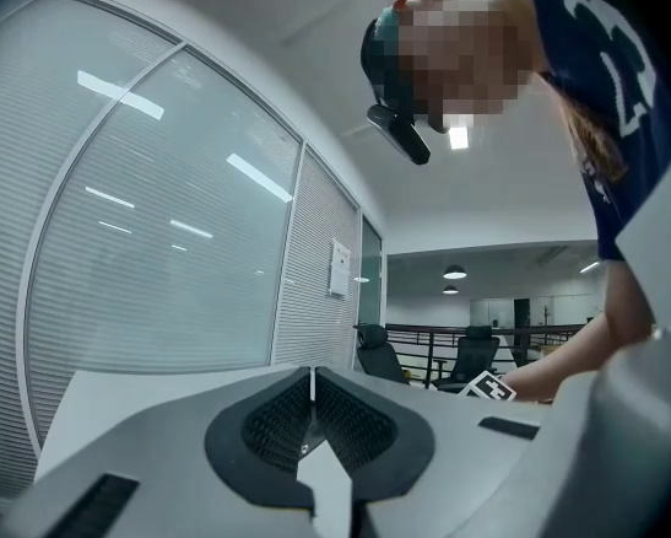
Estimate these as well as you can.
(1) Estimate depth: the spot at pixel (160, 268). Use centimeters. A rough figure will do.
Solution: 51 cm.
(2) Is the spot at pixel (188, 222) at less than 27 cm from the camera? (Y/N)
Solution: N.
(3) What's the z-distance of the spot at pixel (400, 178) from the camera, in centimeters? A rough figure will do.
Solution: 289 cm.
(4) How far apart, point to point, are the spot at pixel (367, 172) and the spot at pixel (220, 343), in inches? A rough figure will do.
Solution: 107 in.
